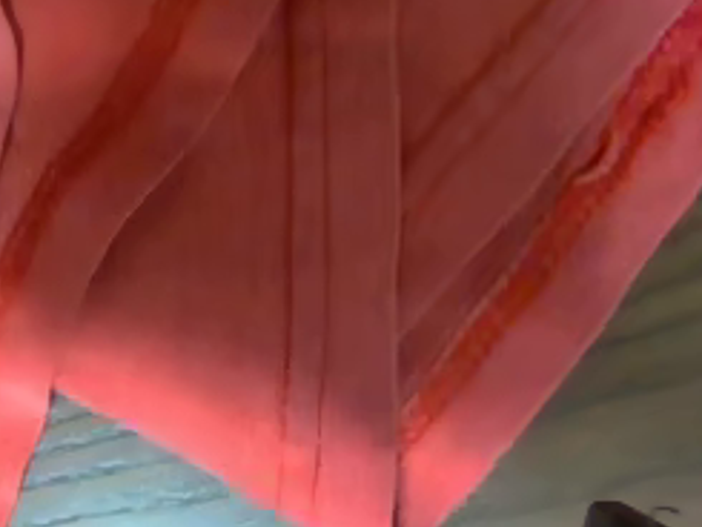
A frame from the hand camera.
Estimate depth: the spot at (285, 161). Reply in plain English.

The spot at (285, 161) lies at roughly 16.8 centimeters from the camera.

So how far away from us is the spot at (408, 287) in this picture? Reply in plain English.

The spot at (408, 287) appears at a camera distance of 16.8 centimeters.

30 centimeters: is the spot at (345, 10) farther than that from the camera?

No.

